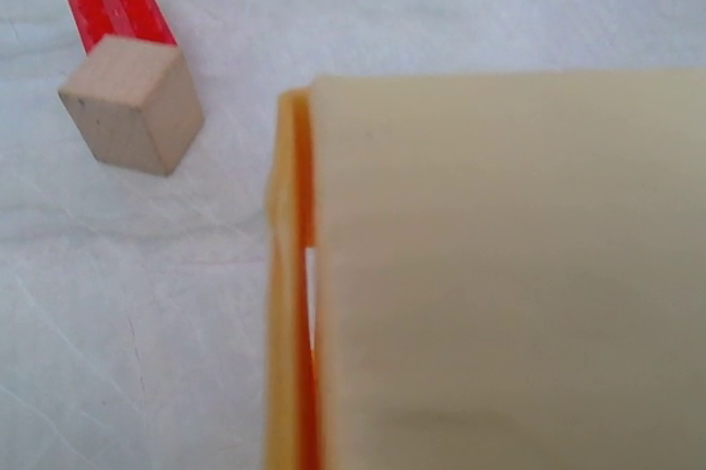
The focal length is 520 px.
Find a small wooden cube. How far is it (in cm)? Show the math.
Pixel: (131, 102)
Endpoints: (62, 86), (201, 118)
Size in the image = sqrt((201 - 62)**2 + (118 - 86)**2) = 143 px
True size ~ 4.5 cm
Depth = focal length * true size / size in the image = 520 * 4.5 / 143 = 16.4 cm
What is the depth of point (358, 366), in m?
0.133
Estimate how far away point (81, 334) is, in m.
0.150
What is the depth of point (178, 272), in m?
0.159
